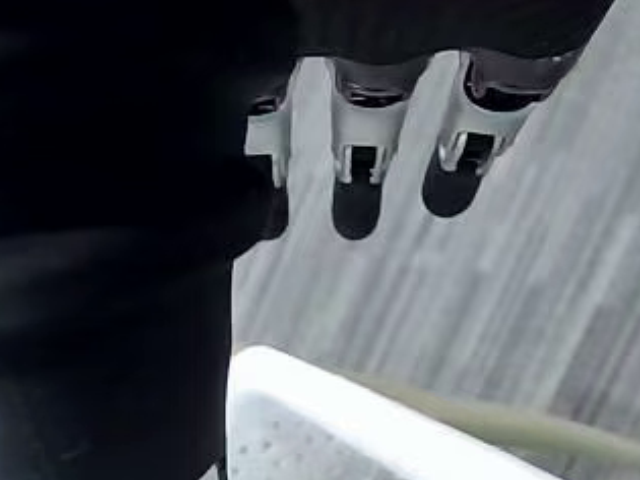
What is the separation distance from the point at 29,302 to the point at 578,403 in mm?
735

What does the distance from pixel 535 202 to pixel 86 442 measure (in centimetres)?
86.3

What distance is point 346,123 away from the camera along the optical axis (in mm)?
143

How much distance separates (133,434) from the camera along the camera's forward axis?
0.188 ft

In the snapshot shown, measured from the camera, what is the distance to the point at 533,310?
2.586 feet

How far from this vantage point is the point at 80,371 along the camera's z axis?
2.10 inches

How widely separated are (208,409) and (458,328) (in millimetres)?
842

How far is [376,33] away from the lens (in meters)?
0.082

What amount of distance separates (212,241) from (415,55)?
1.88 inches

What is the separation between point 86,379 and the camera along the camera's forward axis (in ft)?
0.176

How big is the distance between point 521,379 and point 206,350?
760 mm

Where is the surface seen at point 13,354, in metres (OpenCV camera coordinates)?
(-0.027, 0.010, 0.051)

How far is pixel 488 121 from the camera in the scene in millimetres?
143

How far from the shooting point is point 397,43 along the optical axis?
85 mm

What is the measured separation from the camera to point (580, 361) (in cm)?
71.0

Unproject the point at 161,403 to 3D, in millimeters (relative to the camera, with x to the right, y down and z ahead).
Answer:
(-16, 16, 59)

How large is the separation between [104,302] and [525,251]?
2.750 feet

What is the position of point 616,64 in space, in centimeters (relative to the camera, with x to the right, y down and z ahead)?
(37.1, -21.5, 85.4)
